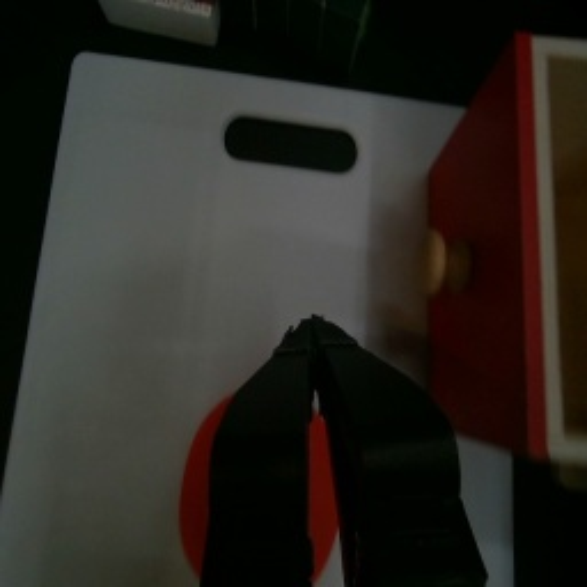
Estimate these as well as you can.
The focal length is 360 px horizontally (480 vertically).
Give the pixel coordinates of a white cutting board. 150,255
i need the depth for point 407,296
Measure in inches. 8.7
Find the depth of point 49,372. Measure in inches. 8.2
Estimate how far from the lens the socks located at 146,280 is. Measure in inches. Not in the image
